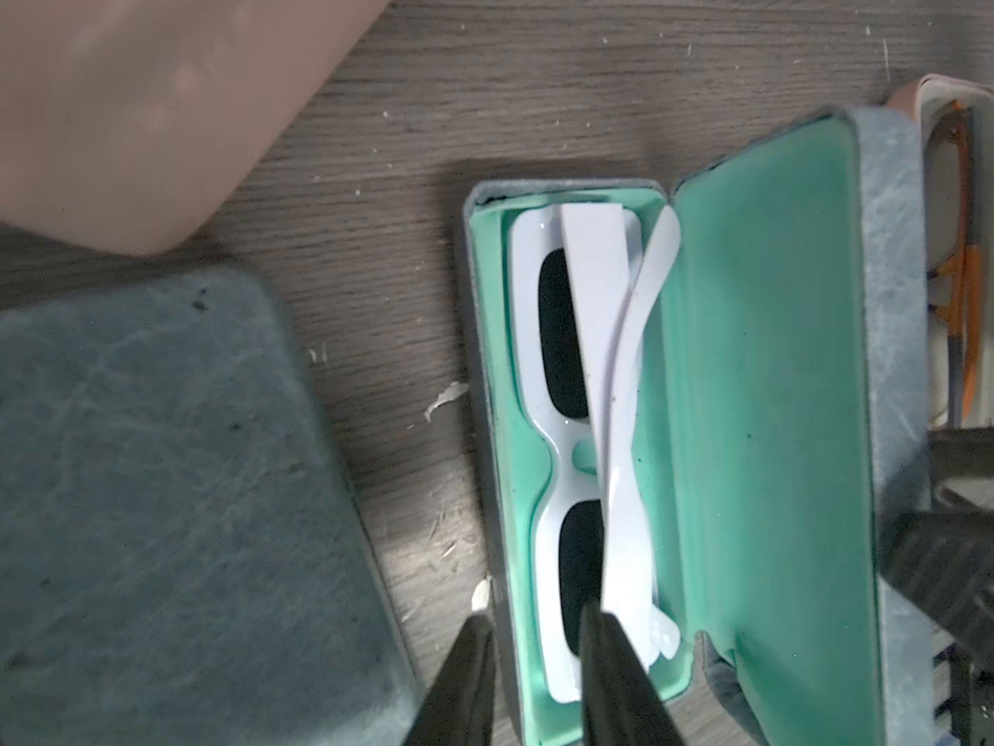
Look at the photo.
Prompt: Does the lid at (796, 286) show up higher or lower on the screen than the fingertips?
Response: Higher.

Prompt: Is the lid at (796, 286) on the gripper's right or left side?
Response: Right.

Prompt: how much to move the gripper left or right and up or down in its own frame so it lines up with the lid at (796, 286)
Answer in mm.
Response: Right: 54mm and up: 60mm.

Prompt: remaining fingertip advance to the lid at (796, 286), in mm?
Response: 32mm.

